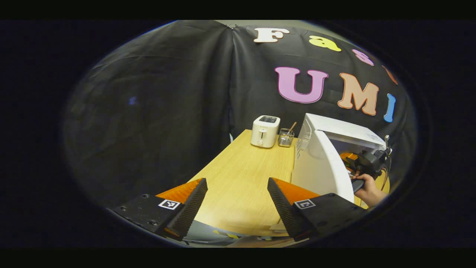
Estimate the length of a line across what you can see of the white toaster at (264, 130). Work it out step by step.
Physical size ≈ 12.6 cm
Edges: (252, 129), (277, 133)
Apparent size = sqrt((277 - 252)^2 + (133 - 129)^2) = 25 px
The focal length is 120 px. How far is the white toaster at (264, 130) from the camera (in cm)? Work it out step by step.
Distance from the camera = focal length * physical size / apparent size = 120 * 12.6 / 25 = 60.5 cm
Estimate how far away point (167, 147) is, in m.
0.438
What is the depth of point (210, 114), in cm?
65.7
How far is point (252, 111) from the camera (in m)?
0.756
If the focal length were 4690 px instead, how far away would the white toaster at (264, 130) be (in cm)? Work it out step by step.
Distance from the camera = focal length * physical size / apparent size = 4690 * 12.6 / 25 = 2363.8 cm
